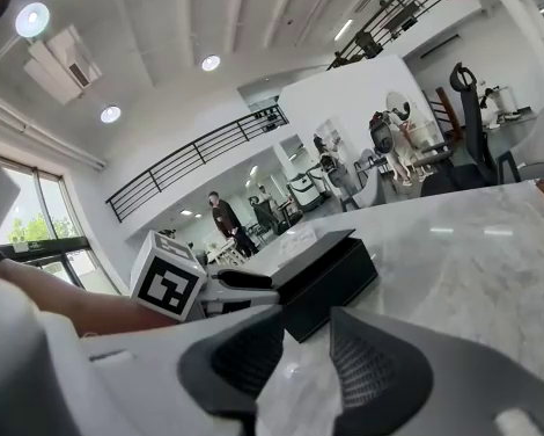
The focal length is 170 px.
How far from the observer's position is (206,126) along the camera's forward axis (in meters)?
5.11

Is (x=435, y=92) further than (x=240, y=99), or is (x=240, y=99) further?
(x=240, y=99)

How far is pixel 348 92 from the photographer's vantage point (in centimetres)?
313.7

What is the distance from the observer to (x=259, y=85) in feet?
18.48

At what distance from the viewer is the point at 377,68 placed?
7.644 ft

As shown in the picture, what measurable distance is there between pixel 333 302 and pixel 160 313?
0.28 metres

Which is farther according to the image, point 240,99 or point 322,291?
point 240,99

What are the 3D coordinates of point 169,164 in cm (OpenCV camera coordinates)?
(-309.7, -158.2, 491.7)

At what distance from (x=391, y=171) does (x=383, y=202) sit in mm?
3108

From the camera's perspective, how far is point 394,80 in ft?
7.25

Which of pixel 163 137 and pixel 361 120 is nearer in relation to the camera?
pixel 361 120

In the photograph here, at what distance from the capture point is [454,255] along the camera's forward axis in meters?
0.21

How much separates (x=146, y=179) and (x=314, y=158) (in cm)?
514.2

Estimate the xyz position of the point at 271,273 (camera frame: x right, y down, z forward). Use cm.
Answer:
(-0.6, 21.6, 67.3)

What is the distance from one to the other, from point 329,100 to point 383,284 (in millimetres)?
4715

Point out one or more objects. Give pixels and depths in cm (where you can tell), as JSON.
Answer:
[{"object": "crumpled white paper", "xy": [296, 413]}, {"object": "box", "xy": [323, 267], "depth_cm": 30.5}]

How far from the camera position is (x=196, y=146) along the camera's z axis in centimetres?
506.0

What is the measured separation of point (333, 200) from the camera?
15.087 ft
